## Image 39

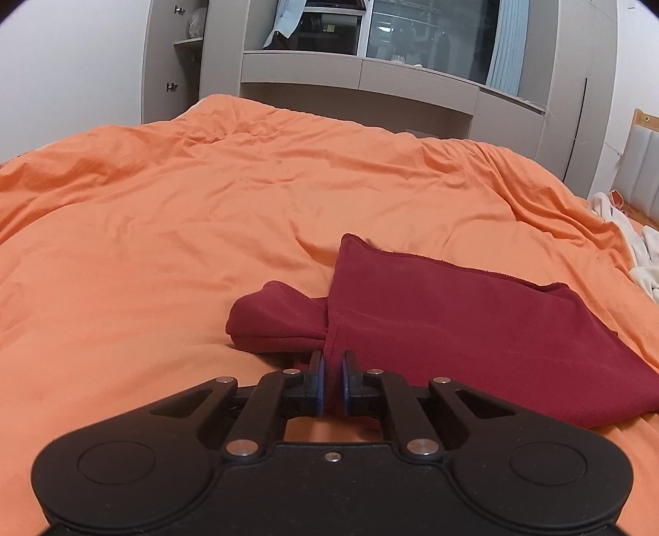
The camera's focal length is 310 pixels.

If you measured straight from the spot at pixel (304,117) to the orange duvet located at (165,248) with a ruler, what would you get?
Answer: Roughly 0.880 m.
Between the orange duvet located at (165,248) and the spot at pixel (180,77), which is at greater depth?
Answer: Farther: the spot at pixel (180,77)
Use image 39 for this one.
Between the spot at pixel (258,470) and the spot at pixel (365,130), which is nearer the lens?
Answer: Going with the spot at pixel (258,470).
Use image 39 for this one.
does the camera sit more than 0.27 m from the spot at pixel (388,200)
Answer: Yes.
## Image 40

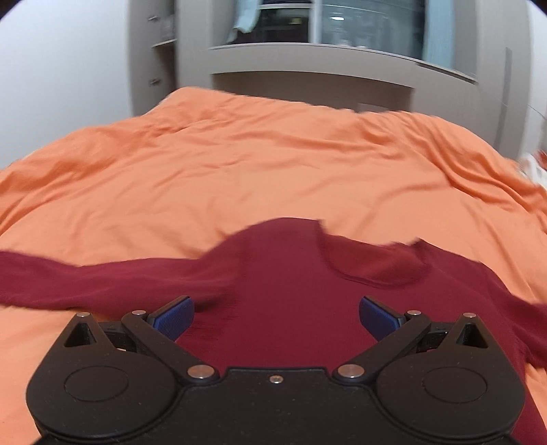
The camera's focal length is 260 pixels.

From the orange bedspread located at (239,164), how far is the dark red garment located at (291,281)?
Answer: About 0.438 m, straight-line.
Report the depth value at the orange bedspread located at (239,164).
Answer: 0.649 m or so.
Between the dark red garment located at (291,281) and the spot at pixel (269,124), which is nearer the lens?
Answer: The dark red garment located at (291,281), it seems.
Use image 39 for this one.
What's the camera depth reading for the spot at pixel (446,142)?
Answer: Somewhere near 0.852 m.
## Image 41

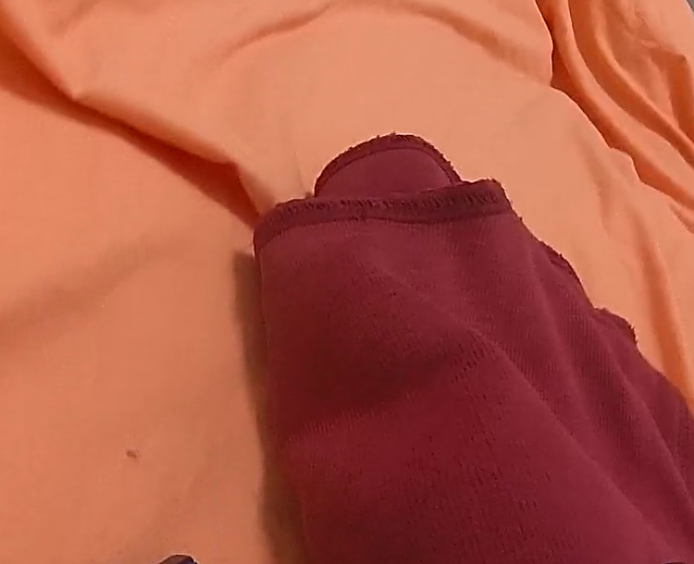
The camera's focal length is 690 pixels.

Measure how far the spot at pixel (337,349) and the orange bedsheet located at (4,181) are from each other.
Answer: ~0.104 m
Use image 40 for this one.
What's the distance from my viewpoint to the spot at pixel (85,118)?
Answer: It's 1.141 m away.
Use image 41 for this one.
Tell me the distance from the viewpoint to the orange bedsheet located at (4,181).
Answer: Approximately 0.174 m.
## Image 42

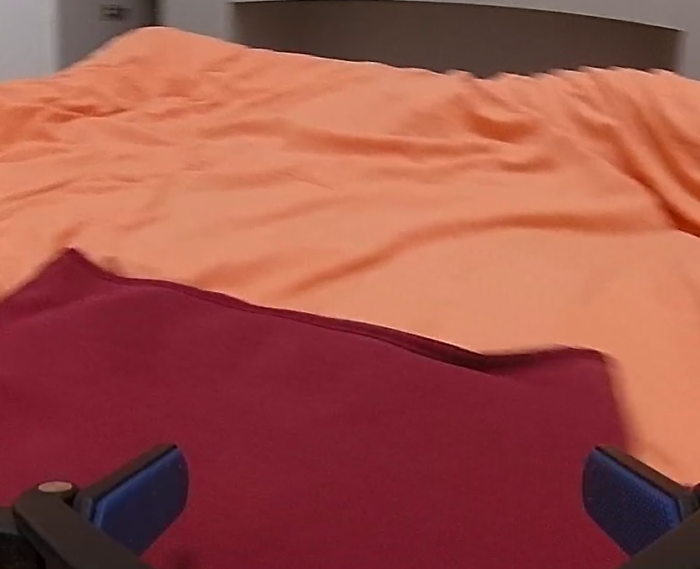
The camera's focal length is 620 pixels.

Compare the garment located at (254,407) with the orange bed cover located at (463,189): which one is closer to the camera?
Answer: Going with the garment.
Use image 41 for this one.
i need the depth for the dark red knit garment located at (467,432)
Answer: Close to 0.144 m.
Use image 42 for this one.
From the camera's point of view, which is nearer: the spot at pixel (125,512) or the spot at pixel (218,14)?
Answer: The spot at pixel (125,512), by the look of it.
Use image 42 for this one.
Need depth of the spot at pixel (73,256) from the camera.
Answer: That's 0.423 m.
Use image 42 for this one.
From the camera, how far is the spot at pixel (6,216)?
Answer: The camera is 0.610 m from the spot at pixel (6,216).
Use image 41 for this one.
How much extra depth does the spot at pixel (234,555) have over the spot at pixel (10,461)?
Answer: The spot at pixel (234,555) is farther by 0.020 m.
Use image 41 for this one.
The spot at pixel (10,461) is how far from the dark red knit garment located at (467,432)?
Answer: approx 0.100 m
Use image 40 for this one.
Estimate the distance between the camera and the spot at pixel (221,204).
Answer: The depth is 0.476 m.
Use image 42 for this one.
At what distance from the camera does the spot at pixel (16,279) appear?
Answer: About 0.470 m from the camera.
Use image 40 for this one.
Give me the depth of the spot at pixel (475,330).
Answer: That's 0.073 m.
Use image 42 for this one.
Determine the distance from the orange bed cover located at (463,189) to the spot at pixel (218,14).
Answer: Looks like 1.489 m.
